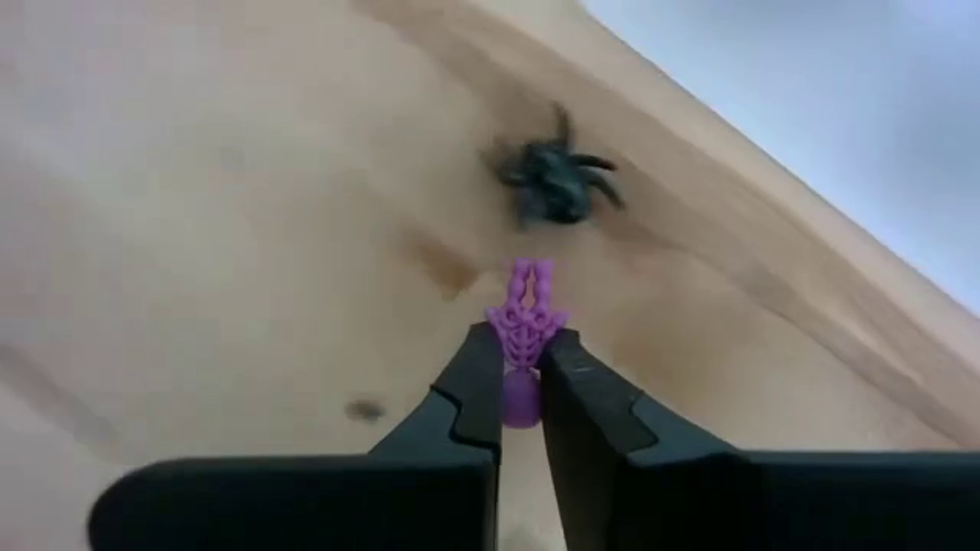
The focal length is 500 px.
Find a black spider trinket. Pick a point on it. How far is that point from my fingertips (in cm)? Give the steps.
Where the fingertips would meet: pixel (532, 357), depth ~ 10.9 cm
Black spider trinket: pixel (555, 175), depth ~ 11.9 cm
Forward = object depth - fingertip depth = 11.9 - 10.9 = 1.0 cm
Right of the fingertips ~ 0.6 cm
Down from the fingertips ~ -4.1 cm
Distance = sqrt(forward**2 + right**2 + down**2) = sqrt(1.0**2 + 0.6**2 + (-4.1)**2) = 4.3 cm
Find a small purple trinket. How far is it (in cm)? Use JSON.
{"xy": [525, 319], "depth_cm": 10.7}
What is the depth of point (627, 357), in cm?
12.5
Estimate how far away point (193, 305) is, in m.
0.122
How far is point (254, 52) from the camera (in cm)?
12.5
